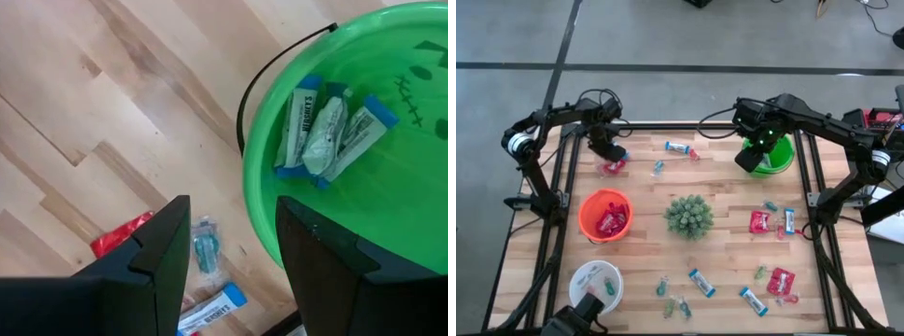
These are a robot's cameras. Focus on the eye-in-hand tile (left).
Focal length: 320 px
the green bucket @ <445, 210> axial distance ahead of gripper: 9 centimeters.
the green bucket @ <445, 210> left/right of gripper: Right.
